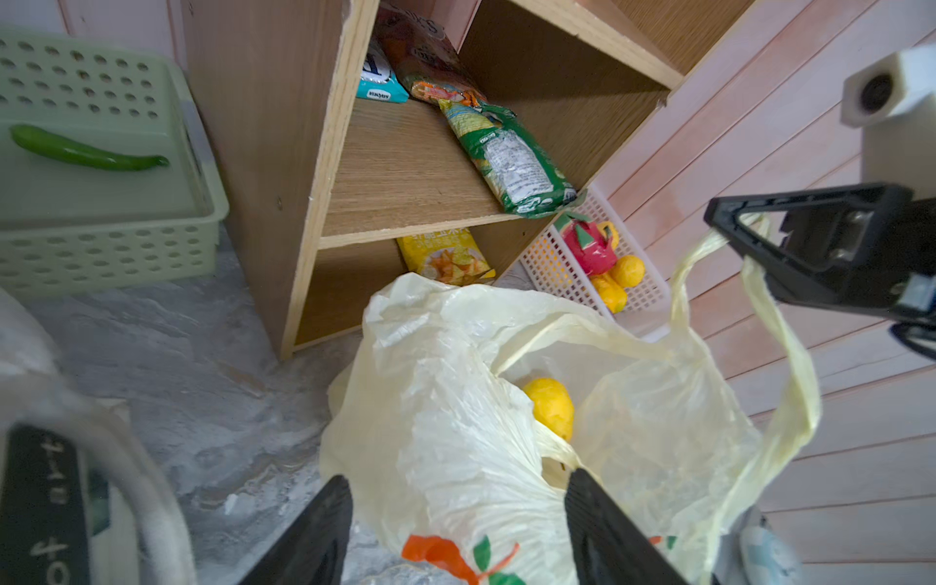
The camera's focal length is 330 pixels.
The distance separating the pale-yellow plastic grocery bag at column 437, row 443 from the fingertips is 3.1 inches.
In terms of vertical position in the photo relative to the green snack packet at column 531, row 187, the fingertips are further down.
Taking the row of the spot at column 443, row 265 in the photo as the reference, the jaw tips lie below it.
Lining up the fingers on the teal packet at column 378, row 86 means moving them 2.7 inches left and 4.7 inches up.
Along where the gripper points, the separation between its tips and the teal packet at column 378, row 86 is 11.1 inches.
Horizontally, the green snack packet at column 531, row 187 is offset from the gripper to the right.
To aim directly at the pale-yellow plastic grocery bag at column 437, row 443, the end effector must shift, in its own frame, down.
